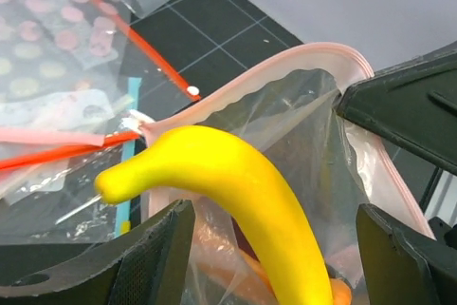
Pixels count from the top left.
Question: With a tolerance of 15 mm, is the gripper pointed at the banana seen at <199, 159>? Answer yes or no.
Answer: no

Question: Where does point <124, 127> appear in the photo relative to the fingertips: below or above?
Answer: above

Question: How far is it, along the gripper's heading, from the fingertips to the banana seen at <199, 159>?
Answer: 0.025 m

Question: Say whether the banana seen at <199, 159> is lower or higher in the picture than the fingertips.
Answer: higher

